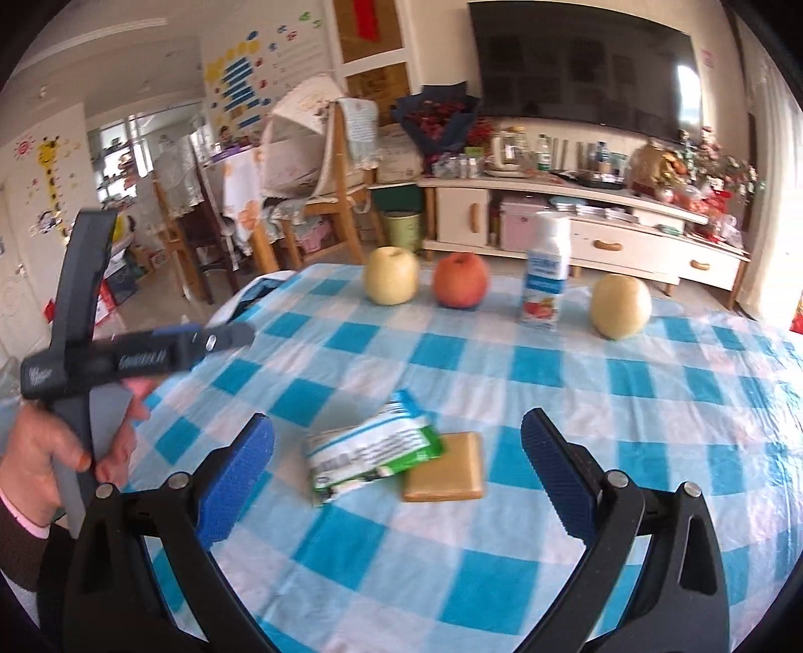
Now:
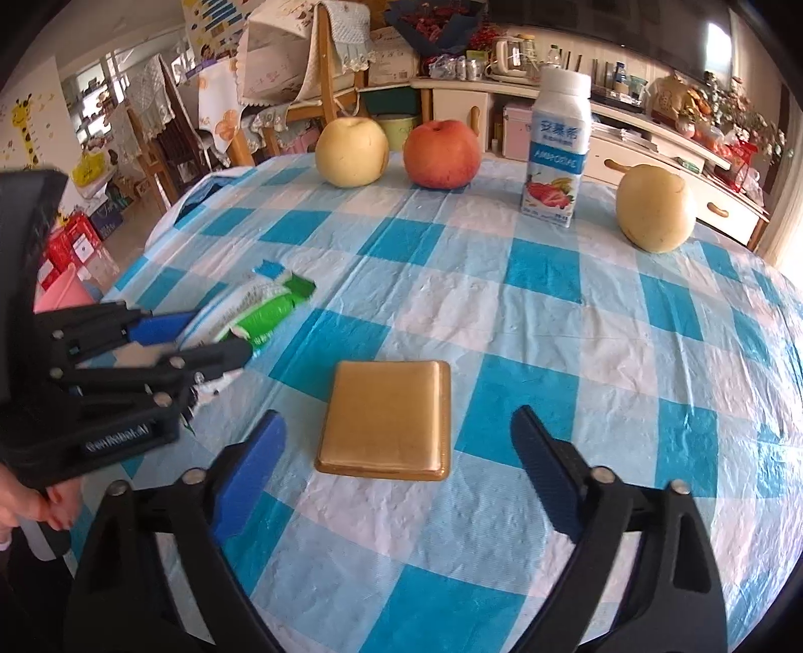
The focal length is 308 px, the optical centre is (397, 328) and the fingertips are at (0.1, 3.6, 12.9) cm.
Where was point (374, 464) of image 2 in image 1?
[439, 492]
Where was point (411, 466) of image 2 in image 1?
[464, 490]
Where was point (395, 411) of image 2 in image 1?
[449, 461]
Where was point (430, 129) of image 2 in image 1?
[452, 260]
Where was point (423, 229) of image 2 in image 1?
[452, 343]
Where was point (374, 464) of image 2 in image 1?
[438, 493]
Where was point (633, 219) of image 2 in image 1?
[601, 318]
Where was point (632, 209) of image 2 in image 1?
[600, 311]
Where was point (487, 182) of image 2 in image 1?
[493, 297]
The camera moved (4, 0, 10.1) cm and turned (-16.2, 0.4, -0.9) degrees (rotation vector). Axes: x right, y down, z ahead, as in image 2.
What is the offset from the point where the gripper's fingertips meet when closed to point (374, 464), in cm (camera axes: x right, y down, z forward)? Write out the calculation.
Match in image 1: (439, 492)
Lens distortion: too large to triangulate
Estimated depth ≈ 12.4 cm
Right of the camera ≈ -1.0 cm
Down from the camera ≈ 5.9 cm
From the fingertips = (right, down, depth) − fingertips = (-1.0, 5.9, 12.4) − (0.1, 3.6, 12.9) = (-1.1, 2.3, -0.5) cm
Between the fingers? no
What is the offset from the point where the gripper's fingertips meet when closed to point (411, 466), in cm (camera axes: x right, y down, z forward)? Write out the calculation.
Match in image 1: (464, 490)
Lens distortion: too large to triangulate
Estimated depth ≈ 12.1 cm
Right of the camera ≈ 0.6 cm
Down from the camera ≈ 5.9 cm
From the fingertips = (right, down, depth) − fingertips = (0.6, 5.9, 12.1) − (0.1, 3.6, 12.9) = (0.5, 2.3, -0.8) cm
Between the fingers? no
